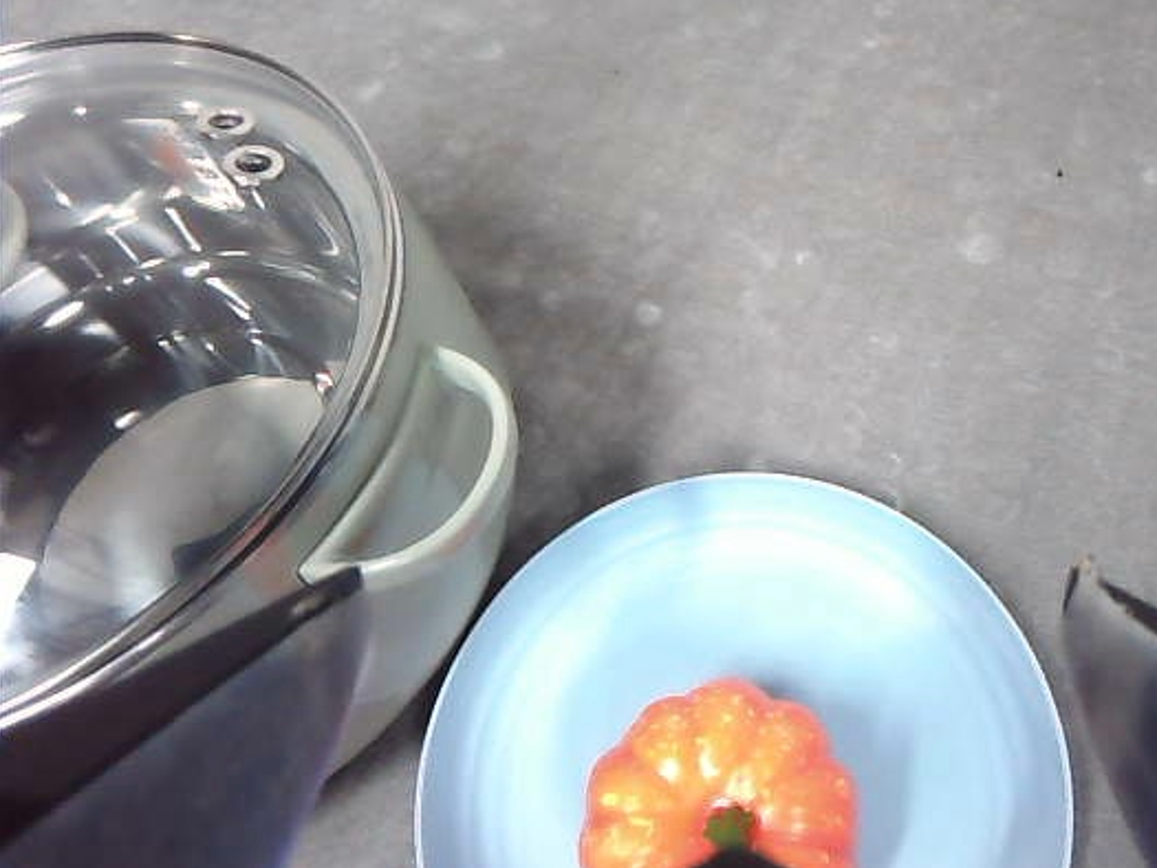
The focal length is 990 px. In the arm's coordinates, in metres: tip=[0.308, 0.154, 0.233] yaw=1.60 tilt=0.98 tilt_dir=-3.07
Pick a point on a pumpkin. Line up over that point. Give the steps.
Pumpkin: pixel (717, 767)
Going straight down, the gripper lands at: (746, 839)
Error right in the picture ≈ -0.008 m
Error up in the picture ≈ 0.019 m
Picture right, in the arm's axes = (cos(yaw), sin(yaw)) = (cos(1.60), sin(1.60)) = (-0.029, 1.000)
Picture up, in the arm's axes = (-sin(yaw), cos(yaw)) = (-1.000, -0.029)
Move = error right · picture right + error up · picture up = -0.008 · (-0.029, 1.000) + 0.019 · (-1.000, -0.029) = (-0.019, -0.009) m
Goal = tip + move = (0.308, 0.154) + (-0.019, -0.009) = (0.289, 0.145) m
Length of the move = √((-0.019)² + (-0.009)²) = 0.021 m
Already lined up (within 0.02 m)? 0.021 ≥ 0.02, so no
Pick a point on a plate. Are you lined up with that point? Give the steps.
Plate: pixel (726, 582)
Going straight down, the gripper lands at: (746, 839)
Error right in the picture ≈ -0.009 m
Error up in the picture ≈ 0.096 m
Picture right, in the arm's axes = (cos(yaw), sin(yaw)) = (cos(1.60), sin(1.60)) = (-0.029, 1.000)
Picture up, in the arm's axes = (-sin(yaw), cos(yaw)) = (-1.000, -0.029)
Move = error right · picture right + error up · picture up = -0.009 · (-0.029, 1.000) + 0.096 · (-1.000, -0.029) = (-0.096, -0.012) m
Goal = tip + move = (0.308, 0.154) + (-0.096, -0.012) = (0.212, 0.142) m
Length of the move = √((-0.096)² + (-0.012)²) = 0.097 m
Lined up (within 0.02 m)? 0.097 ≥ 0.02, so no
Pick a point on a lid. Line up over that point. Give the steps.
Lid: pixel (177, 316)
Going straight down, the gripper lands at: (746, 839)
Error right in the picture ≈ -0.216 m
Error up in the picture ≈ 0.186 m
Picture right, in the arm's axes = (cos(yaw), sin(yaw)) = (cos(1.60), sin(1.60)) = (-0.029, 1.000)
Picture up, in the arm's axes = (-sin(yaw), cos(yaw)) = (-1.000, -0.029)
Move = error right · picture right + error up · picture up = -0.216 · (-0.029, 1.000) + 0.186 · (-1.000, -0.029) = (-0.180, -0.221) m
Goal = tip + move = (0.308, 0.154) + (-0.180, -0.221) = (0.128, -0.067) m
Length of the move = √((-0.180)² + (-0.221)²) = 0.285 m
Already lined up (within 0.02 m)? 0.285 ≥ 0.02, so no
